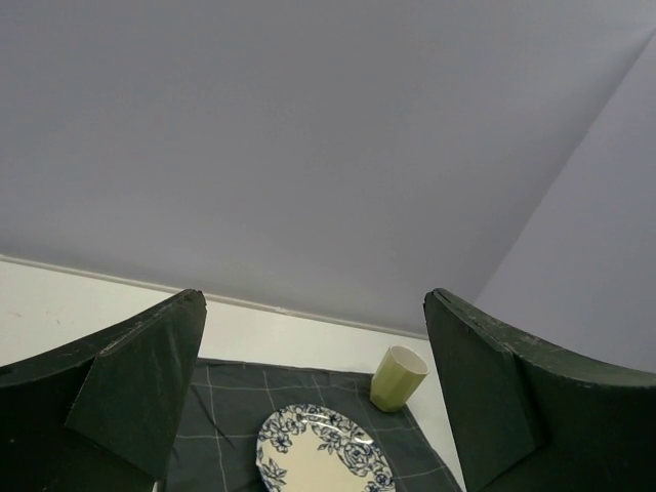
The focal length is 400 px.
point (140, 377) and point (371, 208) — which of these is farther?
point (371, 208)

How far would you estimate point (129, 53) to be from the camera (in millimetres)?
608

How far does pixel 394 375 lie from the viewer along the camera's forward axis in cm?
72.3

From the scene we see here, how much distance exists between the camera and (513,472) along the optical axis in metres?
0.083

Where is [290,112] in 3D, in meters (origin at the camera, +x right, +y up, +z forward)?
(-0.073, 0.253, 0.726)

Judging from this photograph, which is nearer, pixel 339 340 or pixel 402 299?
pixel 339 340

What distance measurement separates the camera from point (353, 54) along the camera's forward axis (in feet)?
2.335

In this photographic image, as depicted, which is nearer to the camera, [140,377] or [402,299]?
[140,377]

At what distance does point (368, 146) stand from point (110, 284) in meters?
0.559

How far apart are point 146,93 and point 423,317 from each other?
2.783 ft

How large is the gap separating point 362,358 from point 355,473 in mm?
317

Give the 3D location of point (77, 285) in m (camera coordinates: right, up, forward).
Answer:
(-0.442, -0.059, 0.692)

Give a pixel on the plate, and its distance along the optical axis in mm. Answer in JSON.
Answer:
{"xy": [324, 452], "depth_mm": 599}

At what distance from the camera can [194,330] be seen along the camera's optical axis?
0.458ft

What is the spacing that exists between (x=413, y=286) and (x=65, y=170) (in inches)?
31.20

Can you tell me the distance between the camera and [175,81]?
25.39 inches

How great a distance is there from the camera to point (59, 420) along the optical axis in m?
0.071

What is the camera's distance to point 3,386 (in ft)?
0.200
